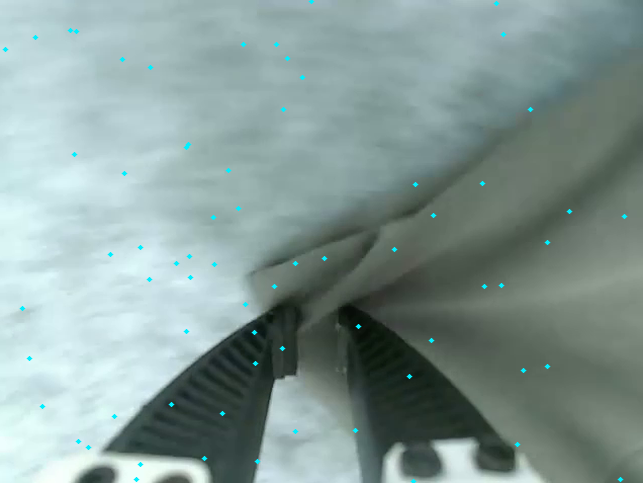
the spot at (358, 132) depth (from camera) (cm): 10.5
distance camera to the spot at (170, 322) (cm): 12.7
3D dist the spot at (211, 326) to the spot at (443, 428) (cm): 6.9
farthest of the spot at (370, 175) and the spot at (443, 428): spot at (370, 175)
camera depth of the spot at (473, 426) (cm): 8.6
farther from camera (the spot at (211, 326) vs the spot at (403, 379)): spot at (211, 326)
